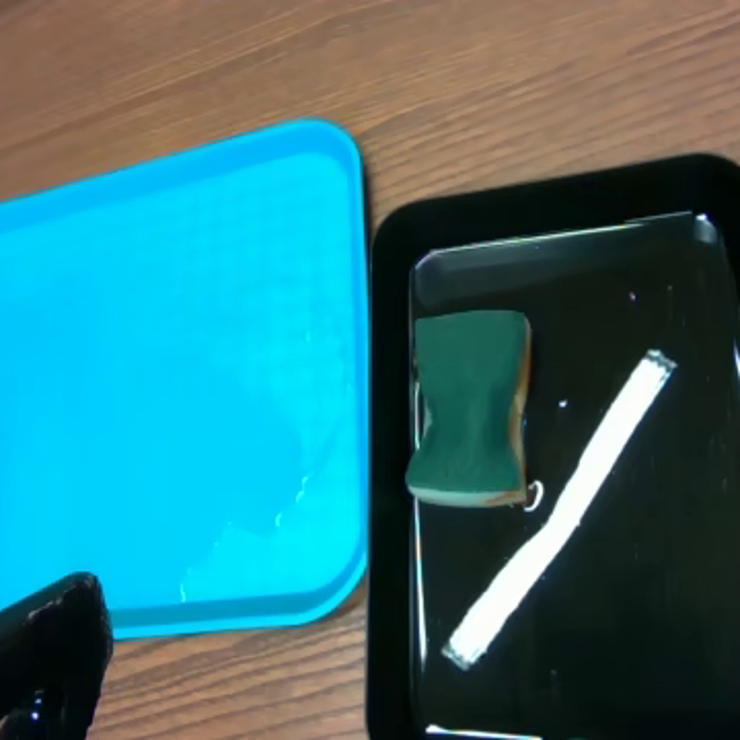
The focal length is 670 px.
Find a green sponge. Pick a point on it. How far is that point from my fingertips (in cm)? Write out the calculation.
Where the fingertips would meet: pixel (422, 612), depth ~ 9.5 cm
Green sponge: pixel (469, 403), depth ~ 32.0 cm
Ahead = object depth - fingertip depth = 32.0 - 9.5 = 22.5 cm
Right of the fingertips ~ 2.2 cm
Down from the fingertips ~ -1.7 cm
Distance = sqrt(ahead**2 + right**2 + down**2) = sqrt(22.5**2 + 2.2**2 + (-1.7)**2) = 22.7 cm
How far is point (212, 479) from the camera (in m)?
0.38
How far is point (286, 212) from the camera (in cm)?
42.6
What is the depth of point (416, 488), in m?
0.32
